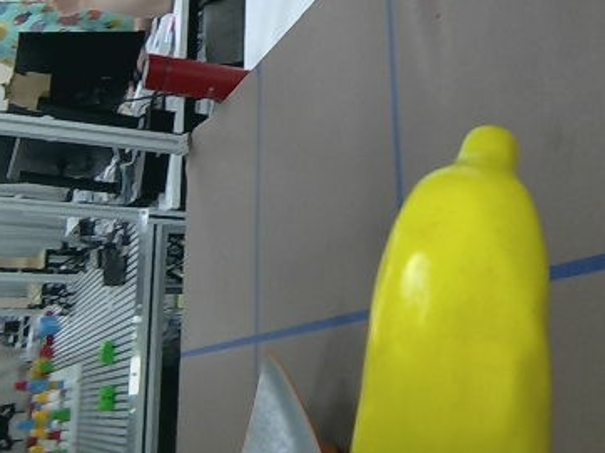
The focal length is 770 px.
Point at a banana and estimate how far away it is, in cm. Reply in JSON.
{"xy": [450, 442], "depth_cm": 12.8}
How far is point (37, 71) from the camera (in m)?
2.111
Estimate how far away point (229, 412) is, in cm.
107.7
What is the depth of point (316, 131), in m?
0.925
